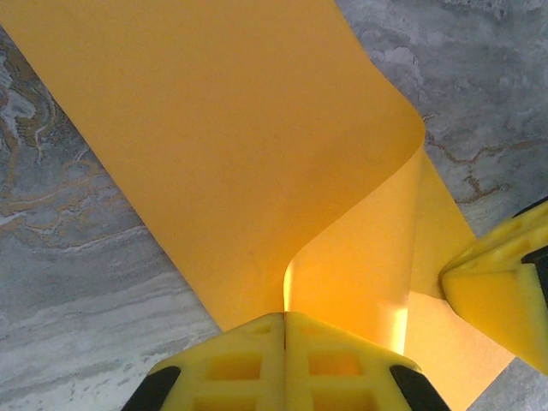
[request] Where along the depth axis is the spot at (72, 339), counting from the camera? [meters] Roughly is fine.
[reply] around 0.09 meters
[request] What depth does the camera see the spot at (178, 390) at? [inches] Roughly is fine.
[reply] around 2 inches
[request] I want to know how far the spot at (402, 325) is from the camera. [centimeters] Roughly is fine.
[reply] around 12 centimeters
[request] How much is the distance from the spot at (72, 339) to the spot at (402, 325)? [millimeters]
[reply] around 107 millimeters
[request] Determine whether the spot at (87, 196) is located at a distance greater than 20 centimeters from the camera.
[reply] nope
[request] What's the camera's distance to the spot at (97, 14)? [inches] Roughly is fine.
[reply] around 4 inches
